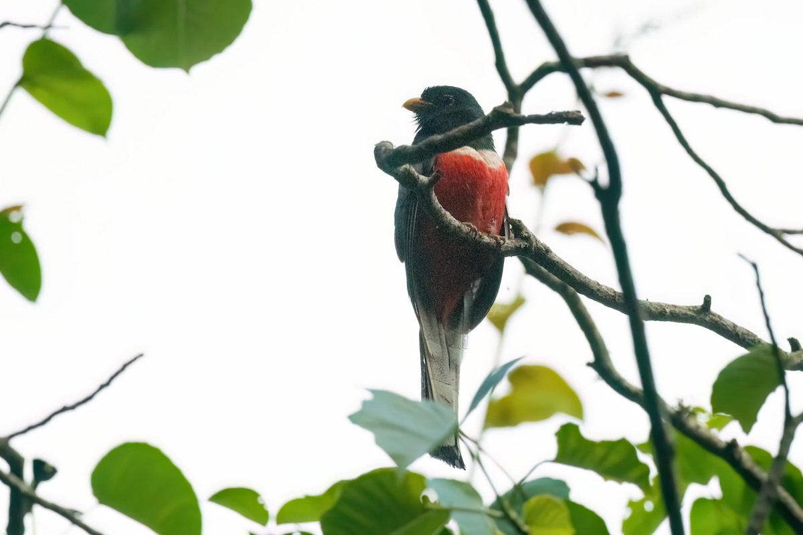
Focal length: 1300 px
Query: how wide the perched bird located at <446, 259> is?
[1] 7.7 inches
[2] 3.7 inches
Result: 2
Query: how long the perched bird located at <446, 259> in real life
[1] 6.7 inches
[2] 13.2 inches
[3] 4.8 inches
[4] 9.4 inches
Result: 2
